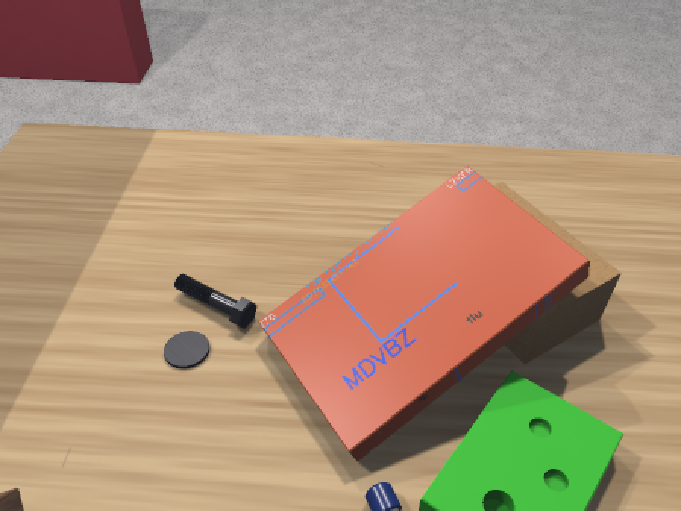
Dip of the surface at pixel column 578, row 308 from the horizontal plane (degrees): 90
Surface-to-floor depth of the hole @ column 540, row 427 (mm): 3
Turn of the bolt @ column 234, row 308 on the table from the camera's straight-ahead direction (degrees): 58
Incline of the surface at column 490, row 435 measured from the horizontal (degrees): 0
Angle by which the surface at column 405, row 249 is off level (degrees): 20
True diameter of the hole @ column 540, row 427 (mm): 8
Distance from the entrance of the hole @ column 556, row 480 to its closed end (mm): 3
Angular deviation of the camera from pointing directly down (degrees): 46
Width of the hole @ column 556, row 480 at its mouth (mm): 9
